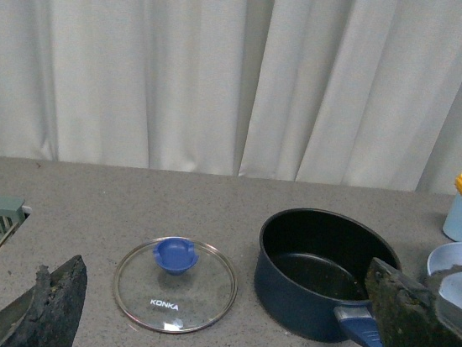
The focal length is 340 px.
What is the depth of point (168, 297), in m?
0.442
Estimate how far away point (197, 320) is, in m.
0.414
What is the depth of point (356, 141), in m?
0.681
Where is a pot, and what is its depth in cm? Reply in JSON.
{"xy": [317, 254], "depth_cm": 51.2}
